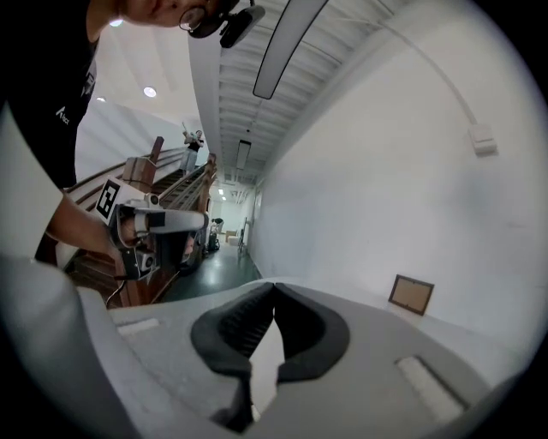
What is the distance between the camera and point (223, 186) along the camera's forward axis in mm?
4382

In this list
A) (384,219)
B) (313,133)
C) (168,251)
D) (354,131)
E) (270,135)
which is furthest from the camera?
(270,135)

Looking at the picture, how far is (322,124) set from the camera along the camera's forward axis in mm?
1104

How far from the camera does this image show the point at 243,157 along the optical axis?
2.78 meters

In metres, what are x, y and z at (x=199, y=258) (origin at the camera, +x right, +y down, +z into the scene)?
(-1.705, 0.898, 2.621)

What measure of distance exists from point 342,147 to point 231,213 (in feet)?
14.34

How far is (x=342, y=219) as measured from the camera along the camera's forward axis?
77.8 cm

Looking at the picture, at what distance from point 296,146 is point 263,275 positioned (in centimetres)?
223.4

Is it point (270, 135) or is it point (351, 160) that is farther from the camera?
point (270, 135)

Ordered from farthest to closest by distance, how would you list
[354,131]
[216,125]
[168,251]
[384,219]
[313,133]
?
[216,125], [313,133], [354,131], [384,219], [168,251]

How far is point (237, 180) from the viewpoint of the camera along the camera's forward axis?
4.41m

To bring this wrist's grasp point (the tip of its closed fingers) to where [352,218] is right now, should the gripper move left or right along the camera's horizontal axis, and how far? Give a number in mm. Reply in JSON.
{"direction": "right", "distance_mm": 478}

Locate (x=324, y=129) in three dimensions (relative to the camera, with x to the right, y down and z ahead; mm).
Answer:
(487, -889, 1070)

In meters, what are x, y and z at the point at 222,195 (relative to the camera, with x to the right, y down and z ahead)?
(-1.920, -0.880, 4.455)

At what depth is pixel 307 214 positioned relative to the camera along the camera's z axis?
1.20m

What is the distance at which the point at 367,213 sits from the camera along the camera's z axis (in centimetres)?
60.8

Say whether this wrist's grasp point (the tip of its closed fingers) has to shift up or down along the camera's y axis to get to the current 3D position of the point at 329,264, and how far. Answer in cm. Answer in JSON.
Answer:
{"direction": "down", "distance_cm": 26.4}

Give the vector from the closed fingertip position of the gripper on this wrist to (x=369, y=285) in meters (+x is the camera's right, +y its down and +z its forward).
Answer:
(0.485, 0.284, 0.411)

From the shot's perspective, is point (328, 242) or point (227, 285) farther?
point (227, 285)

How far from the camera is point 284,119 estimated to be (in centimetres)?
190.0

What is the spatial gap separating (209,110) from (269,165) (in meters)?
1.91

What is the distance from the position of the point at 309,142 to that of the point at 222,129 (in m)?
2.06

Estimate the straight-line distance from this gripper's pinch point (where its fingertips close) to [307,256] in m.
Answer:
1.06

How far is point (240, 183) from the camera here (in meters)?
4.44

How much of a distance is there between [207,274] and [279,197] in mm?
1973

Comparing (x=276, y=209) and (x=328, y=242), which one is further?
(x=276, y=209)

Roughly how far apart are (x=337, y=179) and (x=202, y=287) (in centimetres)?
225.5
